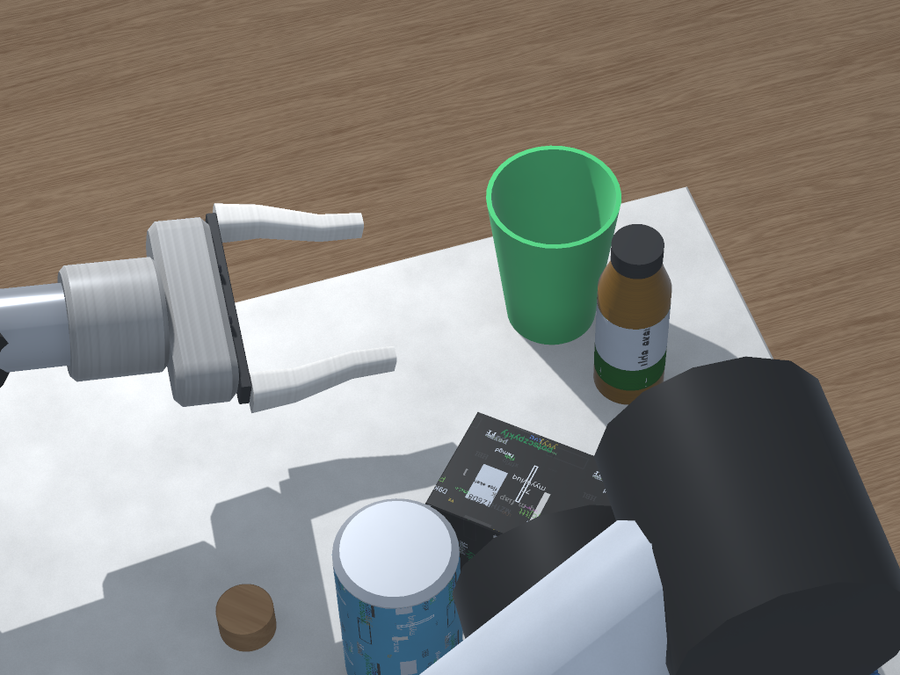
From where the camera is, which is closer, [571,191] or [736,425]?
[736,425]

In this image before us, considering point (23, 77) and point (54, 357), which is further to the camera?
point (23, 77)

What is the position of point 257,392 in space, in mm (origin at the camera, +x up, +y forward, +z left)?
(-30, 1202, 105)

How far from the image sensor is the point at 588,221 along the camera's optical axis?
1.35m

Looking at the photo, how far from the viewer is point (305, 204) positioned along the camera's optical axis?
2.51 meters

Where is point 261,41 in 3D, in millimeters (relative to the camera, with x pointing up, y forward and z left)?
(355, 2662, 226)

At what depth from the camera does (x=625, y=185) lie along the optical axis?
251.2cm

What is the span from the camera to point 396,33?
266.5 centimetres

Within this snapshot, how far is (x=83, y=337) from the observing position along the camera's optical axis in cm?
118.9

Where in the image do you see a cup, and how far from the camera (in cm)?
[552,214], 136.4 cm

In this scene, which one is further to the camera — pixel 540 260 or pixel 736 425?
pixel 540 260

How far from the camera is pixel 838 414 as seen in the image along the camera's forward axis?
231.6 centimetres

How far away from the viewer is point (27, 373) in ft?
4.50

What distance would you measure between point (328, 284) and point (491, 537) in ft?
0.87

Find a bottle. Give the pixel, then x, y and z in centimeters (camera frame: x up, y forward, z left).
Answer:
[632,315], at (1.2, 127.4, -10.5)

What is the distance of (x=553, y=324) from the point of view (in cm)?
135.3

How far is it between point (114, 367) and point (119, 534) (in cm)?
13.6

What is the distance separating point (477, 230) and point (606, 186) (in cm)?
115.8

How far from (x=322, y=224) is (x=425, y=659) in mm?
260
